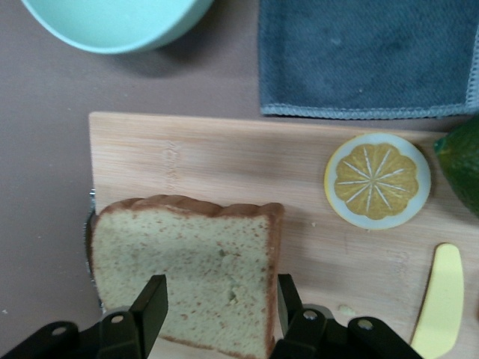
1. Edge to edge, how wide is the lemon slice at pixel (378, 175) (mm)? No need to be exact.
58
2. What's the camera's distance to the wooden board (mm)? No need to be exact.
188
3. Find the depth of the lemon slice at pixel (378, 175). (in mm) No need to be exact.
169
